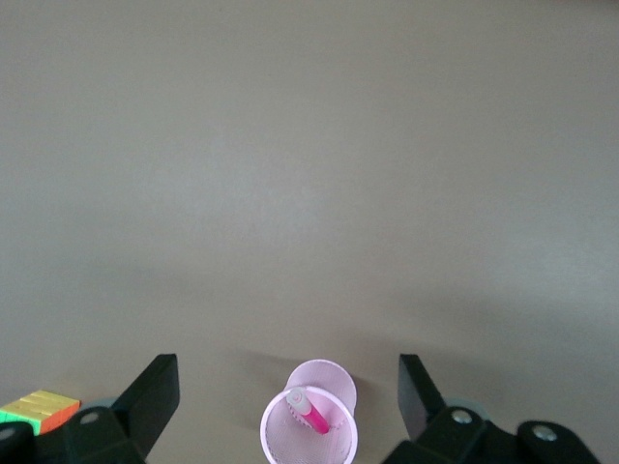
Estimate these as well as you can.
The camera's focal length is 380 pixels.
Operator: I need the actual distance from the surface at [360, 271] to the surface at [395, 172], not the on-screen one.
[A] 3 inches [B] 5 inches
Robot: [B]
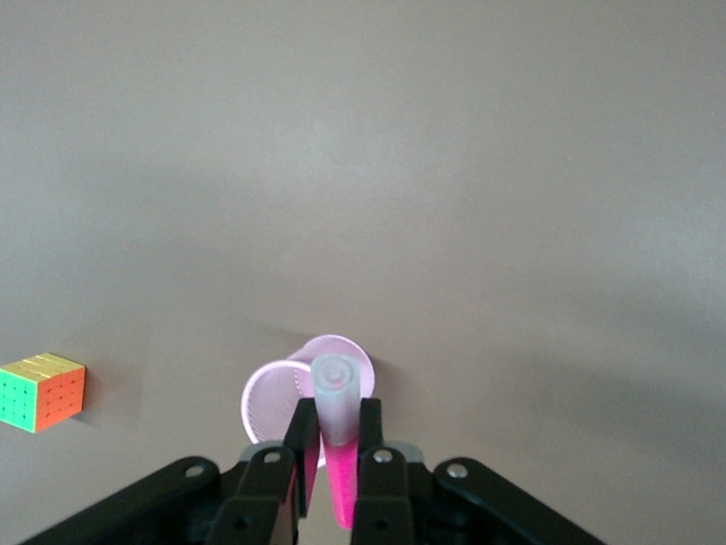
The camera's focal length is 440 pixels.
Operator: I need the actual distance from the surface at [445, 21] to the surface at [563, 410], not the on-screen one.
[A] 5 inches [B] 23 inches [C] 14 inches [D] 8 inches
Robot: [C]
